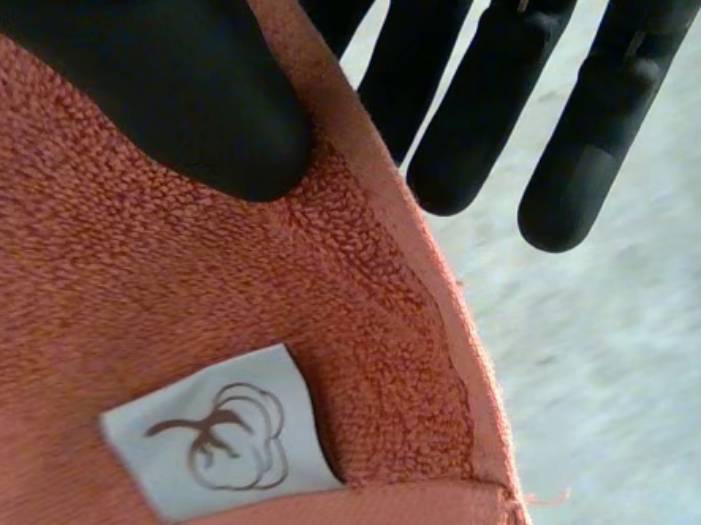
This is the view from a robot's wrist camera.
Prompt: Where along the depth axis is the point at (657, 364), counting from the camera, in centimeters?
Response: 79.6 centimeters from the camera.

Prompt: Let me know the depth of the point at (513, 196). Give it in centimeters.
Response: 70.4 centimeters, roughly.

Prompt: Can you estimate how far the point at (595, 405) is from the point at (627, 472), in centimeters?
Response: approx 10.3 centimeters

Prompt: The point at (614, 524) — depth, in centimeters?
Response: It's about 76.9 centimeters away.

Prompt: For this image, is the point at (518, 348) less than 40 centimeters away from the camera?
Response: no

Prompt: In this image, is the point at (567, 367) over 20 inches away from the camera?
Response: yes

